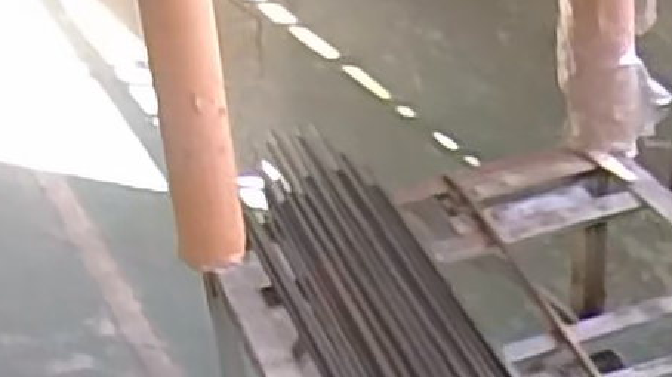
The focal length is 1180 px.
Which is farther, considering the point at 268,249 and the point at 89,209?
the point at 89,209

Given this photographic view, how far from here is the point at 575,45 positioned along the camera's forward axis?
1682 millimetres

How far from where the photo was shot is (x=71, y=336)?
2.39 metres

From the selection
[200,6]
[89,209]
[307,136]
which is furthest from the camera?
[89,209]

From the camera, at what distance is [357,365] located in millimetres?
1376

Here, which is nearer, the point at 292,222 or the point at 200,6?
the point at 200,6

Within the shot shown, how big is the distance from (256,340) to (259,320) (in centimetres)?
3.7

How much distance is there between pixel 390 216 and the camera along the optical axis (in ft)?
5.27

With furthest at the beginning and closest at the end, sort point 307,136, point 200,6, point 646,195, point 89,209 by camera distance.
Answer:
point 89,209
point 307,136
point 646,195
point 200,6

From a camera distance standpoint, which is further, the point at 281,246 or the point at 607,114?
the point at 607,114

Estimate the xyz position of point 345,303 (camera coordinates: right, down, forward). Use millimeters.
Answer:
(11, 143, 1469)

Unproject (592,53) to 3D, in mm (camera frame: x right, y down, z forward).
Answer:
(356, -188, 1684)

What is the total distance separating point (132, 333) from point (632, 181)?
1114mm

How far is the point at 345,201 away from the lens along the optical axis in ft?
5.37

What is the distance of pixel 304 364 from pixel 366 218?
0.28m

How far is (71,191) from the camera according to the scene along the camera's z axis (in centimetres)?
285.8

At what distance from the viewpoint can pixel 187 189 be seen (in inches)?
59.65

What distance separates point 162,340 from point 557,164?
3.130 feet

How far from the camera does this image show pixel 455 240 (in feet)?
5.21

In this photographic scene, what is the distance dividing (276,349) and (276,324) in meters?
0.04

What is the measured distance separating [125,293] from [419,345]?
1.20 metres

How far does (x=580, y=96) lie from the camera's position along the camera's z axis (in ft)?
5.63

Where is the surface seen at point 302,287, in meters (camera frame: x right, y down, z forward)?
(-0.043, 0.126, 1.501)
